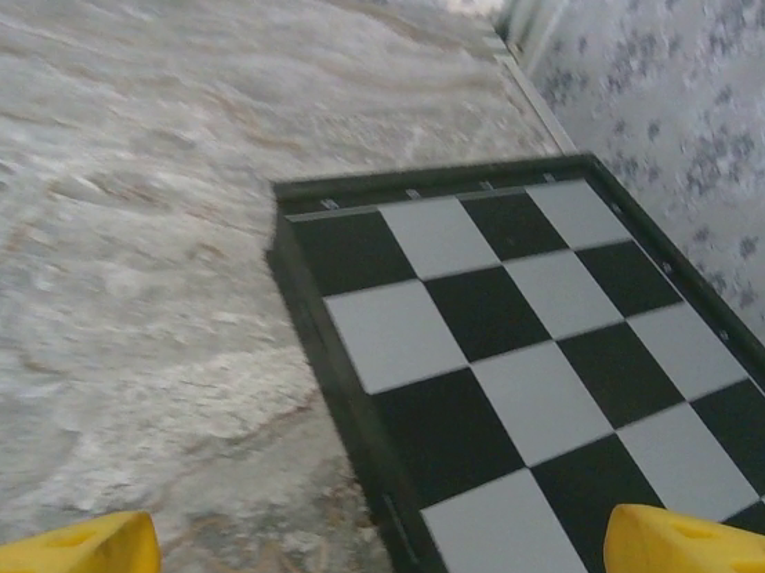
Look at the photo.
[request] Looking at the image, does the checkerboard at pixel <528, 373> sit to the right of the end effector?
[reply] yep
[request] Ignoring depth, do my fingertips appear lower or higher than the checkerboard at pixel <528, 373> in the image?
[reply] lower
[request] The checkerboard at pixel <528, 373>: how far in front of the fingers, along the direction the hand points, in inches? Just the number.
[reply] 3.9
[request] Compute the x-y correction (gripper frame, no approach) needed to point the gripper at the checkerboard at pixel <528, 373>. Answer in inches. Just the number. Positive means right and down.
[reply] 2.1, 1.0
